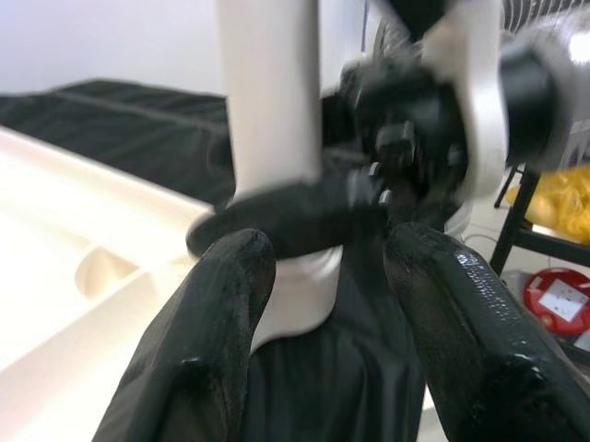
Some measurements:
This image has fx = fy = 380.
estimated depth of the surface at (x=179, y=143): 42.2 cm
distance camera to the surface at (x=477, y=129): 11.6 cm
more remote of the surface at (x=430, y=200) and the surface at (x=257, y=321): The surface at (x=430, y=200)
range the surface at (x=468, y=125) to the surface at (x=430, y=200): 2.7 cm
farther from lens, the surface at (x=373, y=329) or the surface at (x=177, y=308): The surface at (x=373, y=329)
